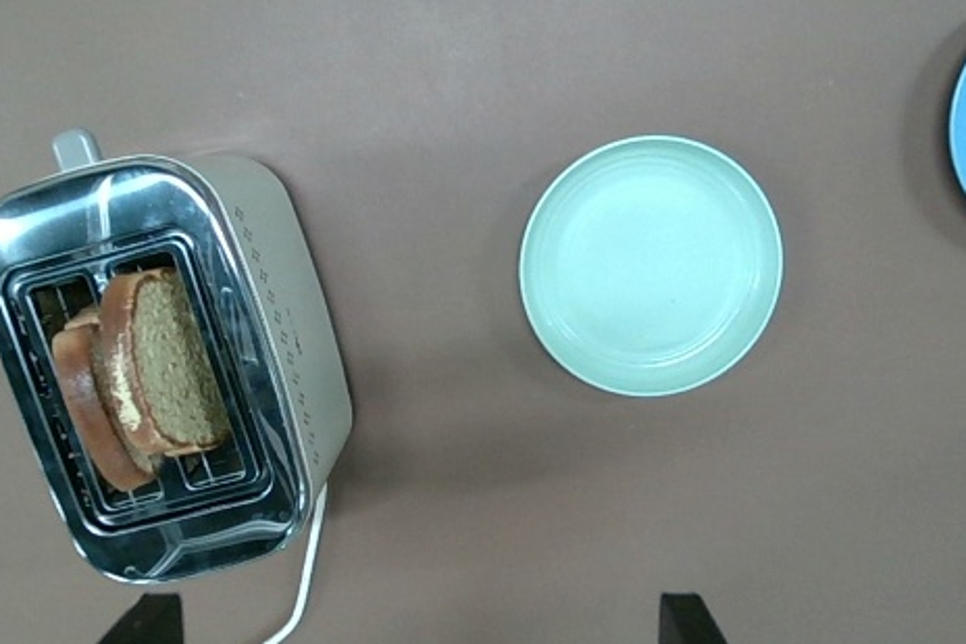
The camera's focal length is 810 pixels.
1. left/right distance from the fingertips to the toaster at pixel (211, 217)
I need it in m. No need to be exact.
Should be 0.14 meters to the left.
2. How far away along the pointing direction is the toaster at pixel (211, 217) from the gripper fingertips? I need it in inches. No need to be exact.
The toaster at pixel (211, 217): 11 inches.
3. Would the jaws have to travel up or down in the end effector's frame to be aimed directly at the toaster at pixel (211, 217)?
It's up.
